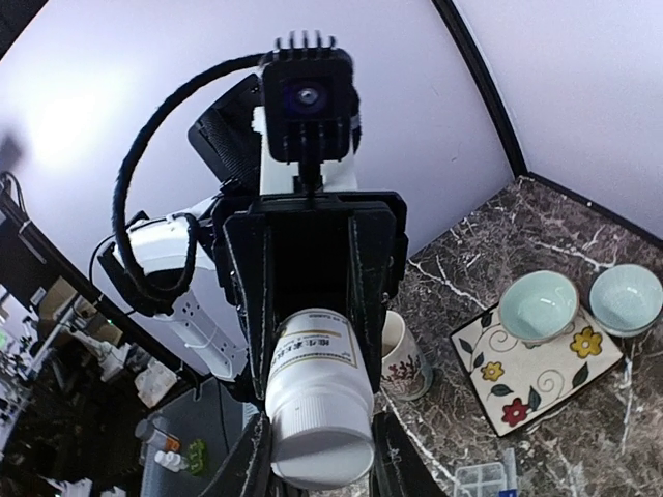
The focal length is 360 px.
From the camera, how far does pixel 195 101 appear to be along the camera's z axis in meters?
0.616

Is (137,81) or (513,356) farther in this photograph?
(137,81)

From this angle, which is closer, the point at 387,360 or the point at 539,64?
the point at 387,360

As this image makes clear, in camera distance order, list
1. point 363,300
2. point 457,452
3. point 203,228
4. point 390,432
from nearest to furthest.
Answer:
point 390,432
point 363,300
point 203,228
point 457,452

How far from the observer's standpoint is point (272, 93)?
0.125 m

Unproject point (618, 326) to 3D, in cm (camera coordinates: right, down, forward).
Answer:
(39.6, 10.3, 35.0)

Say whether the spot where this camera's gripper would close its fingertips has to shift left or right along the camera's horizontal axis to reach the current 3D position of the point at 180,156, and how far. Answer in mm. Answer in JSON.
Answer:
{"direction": "left", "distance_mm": 282}

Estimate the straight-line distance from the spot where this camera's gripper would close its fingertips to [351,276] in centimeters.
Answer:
6.7

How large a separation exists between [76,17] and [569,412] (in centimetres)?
105.4

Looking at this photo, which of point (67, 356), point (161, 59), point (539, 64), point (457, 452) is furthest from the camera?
point (67, 356)

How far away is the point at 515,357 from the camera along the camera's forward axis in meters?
0.454

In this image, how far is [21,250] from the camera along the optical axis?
0.665 metres

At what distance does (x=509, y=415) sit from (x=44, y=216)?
96.6 cm

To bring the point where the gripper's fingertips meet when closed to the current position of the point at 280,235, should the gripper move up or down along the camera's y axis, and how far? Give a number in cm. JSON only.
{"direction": "up", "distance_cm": 5.8}

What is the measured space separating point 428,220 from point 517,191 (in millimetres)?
225

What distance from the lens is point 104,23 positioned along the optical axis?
50.0 centimetres

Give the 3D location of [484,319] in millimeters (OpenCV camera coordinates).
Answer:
(266, 115, 533)

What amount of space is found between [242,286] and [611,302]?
20.02 inches

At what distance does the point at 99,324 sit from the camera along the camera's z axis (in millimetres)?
890

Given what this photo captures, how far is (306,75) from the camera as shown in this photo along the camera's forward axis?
0.120 m

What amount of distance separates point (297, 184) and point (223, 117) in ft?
0.269

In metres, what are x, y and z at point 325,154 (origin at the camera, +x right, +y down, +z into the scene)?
(0.002, -0.039, 0.144)

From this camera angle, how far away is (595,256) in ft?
1.575

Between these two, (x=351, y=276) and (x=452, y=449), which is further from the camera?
(x=452, y=449)

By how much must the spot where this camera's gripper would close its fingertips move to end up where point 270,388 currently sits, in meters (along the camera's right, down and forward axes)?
(-0.015, -0.011, 0.004)

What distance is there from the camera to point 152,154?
0.643 meters

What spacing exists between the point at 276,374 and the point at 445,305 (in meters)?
0.579
